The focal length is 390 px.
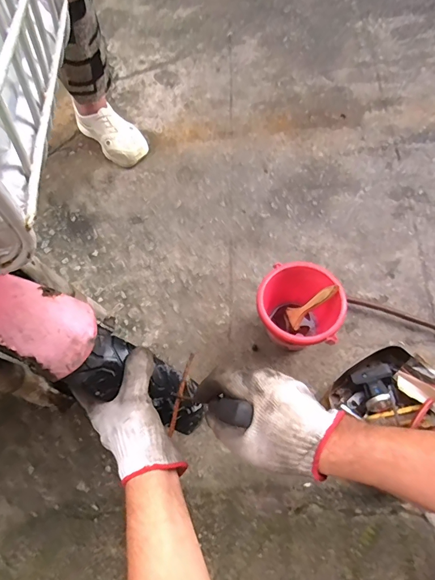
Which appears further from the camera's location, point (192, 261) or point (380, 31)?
point (380, 31)

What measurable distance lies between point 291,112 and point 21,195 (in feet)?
3.471

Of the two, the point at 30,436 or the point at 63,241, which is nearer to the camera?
the point at 30,436

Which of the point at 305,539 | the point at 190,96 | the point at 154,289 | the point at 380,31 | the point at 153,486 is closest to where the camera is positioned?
the point at 153,486

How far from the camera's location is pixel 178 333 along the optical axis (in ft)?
2.635

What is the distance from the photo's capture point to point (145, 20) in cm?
135.5

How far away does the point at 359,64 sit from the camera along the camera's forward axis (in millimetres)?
1197

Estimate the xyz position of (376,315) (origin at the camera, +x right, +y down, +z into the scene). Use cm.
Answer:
(32.9, 5.3, 80.8)

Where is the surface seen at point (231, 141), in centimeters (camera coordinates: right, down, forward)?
(3.8, -40.2, 105.9)

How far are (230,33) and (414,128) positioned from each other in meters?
0.693

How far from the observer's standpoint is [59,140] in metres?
1.113

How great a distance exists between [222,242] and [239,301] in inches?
6.10

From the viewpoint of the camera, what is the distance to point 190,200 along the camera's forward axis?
0.969 m

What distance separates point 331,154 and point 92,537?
99.0 cm

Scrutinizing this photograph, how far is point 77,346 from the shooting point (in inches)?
14.95

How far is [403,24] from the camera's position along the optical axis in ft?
4.217

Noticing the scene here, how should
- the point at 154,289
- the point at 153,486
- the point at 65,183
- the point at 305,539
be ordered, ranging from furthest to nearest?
the point at 65,183, the point at 154,289, the point at 305,539, the point at 153,486

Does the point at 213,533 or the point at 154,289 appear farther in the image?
the point at 154,289

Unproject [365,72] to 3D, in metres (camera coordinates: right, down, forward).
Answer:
(0.450, -0.662, 1.184)

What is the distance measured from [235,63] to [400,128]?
21.50 inches

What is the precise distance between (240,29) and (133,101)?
18.72 inches

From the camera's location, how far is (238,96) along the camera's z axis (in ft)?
3.764

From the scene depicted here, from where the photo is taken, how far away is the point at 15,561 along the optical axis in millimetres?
634
